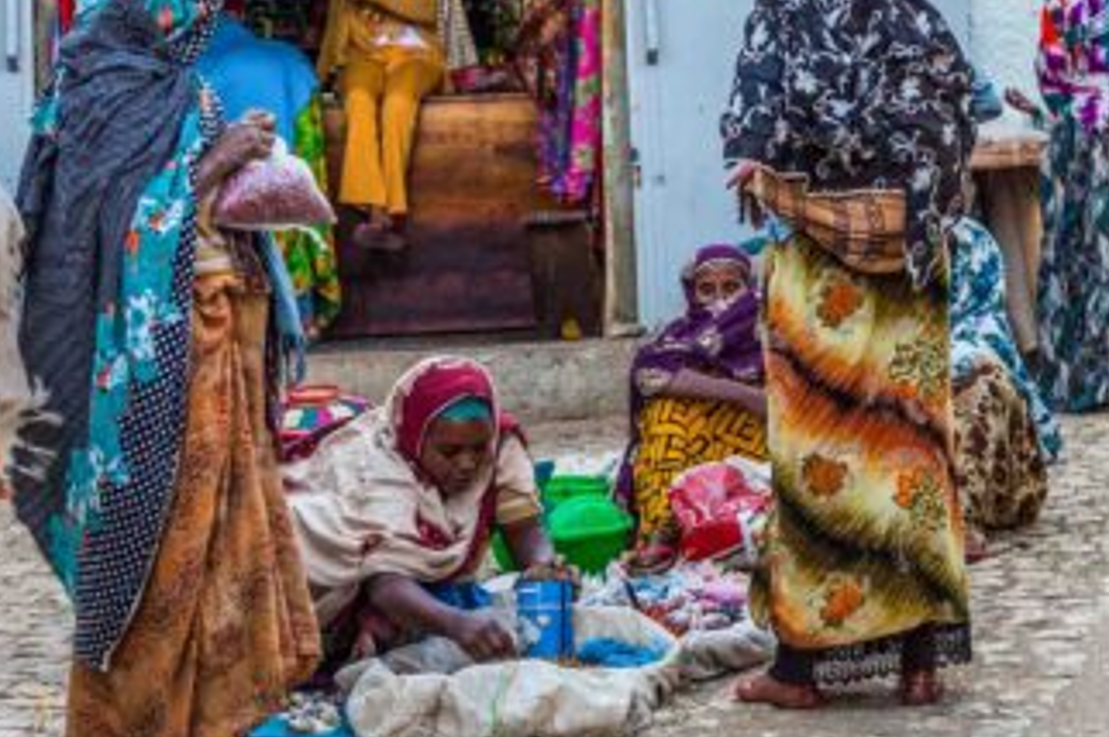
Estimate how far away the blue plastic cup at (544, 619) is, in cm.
666.8
